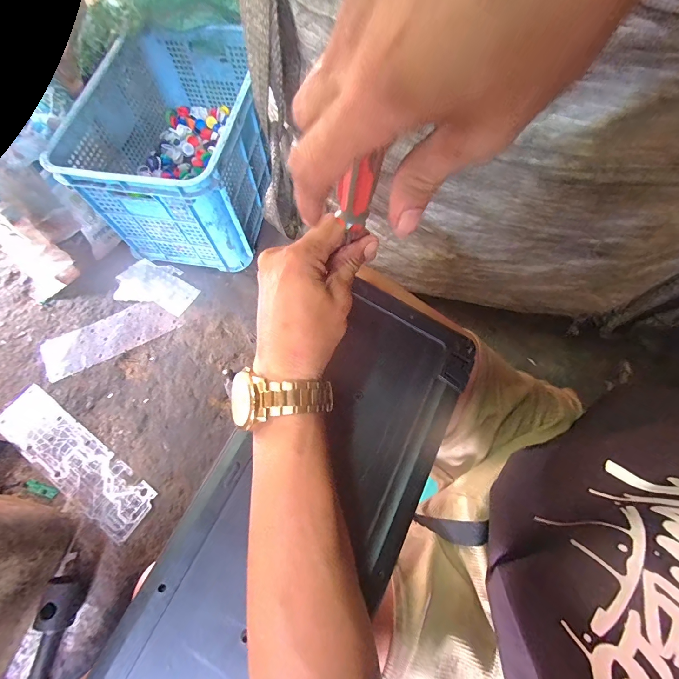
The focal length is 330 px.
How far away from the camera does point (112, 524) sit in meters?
0.665

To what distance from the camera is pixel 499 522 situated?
301mm

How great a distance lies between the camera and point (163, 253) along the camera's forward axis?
0.869m

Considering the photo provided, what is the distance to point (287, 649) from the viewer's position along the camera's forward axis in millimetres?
182

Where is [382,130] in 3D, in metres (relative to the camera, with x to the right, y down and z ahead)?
(0.016, -0.078, 0.125)

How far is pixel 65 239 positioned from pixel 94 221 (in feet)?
0.252

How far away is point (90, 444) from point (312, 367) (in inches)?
29.14

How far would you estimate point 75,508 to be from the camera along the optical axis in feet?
2.198

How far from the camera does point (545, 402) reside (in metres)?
0.392

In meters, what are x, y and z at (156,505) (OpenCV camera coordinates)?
(-0.374, 0.339, 0.680)

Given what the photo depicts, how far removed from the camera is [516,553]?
29.0cm

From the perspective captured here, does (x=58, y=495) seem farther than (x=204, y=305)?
No

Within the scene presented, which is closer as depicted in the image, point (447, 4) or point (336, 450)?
point (447, 4)

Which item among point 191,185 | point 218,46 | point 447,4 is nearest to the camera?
point 447,4

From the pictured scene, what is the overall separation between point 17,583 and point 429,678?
644mm

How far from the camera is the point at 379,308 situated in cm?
33.1

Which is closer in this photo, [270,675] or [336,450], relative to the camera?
[270,675]

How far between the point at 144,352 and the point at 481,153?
2.875 feet

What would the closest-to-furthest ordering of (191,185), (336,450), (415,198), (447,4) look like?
1. (447,4)
2. (415,198)
3. (336,450)
4. (191,185)

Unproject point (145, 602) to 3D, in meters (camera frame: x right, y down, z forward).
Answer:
(-0.136, 0.184, 0.233)

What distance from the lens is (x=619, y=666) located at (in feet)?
0.650

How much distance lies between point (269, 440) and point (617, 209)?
0.505 m

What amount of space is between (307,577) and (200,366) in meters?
0.694
